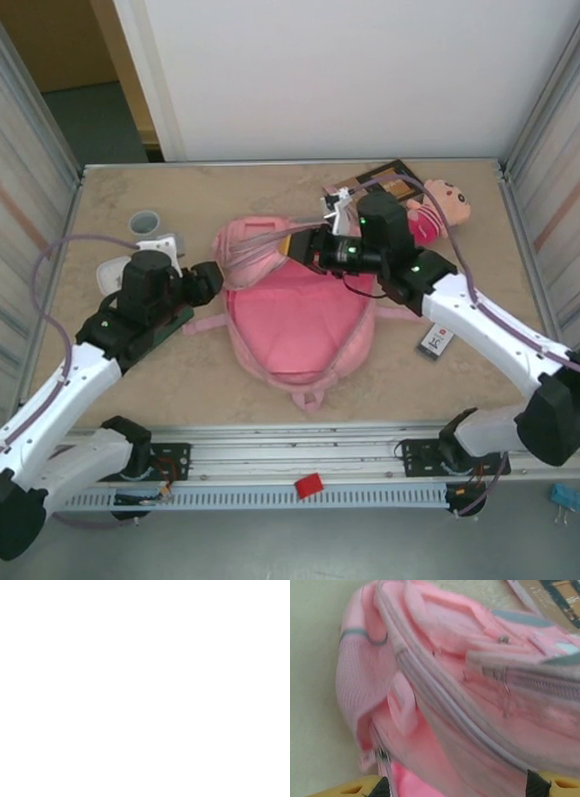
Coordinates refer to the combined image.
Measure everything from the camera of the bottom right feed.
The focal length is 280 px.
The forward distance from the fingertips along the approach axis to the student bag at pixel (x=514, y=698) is 71mm.
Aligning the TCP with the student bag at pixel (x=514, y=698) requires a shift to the right.
